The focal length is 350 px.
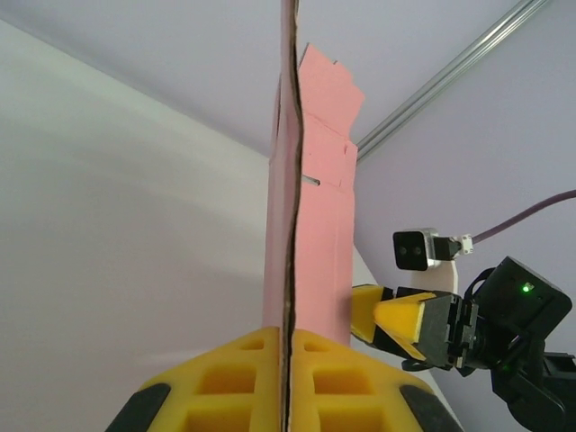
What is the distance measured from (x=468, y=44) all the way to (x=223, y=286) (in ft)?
2.621

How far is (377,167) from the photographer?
974 mm

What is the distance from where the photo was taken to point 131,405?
57 mm

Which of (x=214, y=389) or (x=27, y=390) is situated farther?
(x=27, y=390)

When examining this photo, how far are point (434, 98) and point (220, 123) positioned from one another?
21.73 inches

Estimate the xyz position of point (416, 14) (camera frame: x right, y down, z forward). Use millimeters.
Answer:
(261, -398, 693)

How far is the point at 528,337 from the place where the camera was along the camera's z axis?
315 millimetres

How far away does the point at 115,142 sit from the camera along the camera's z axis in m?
0.428

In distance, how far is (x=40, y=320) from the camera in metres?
0.244

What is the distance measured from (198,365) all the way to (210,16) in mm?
612

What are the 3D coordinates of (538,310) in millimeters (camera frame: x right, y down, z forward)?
(227, 84, 312)

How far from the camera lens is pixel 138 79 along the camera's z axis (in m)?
0.589

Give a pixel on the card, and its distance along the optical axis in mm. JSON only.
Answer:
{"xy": [310, 234], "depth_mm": 273}

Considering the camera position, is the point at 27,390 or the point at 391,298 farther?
the point at 391,298

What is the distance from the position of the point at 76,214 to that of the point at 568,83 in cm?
91.4

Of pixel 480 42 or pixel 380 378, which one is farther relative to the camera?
pixel 480 42

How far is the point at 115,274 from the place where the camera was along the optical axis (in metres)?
0.312

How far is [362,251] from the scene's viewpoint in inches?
37.08
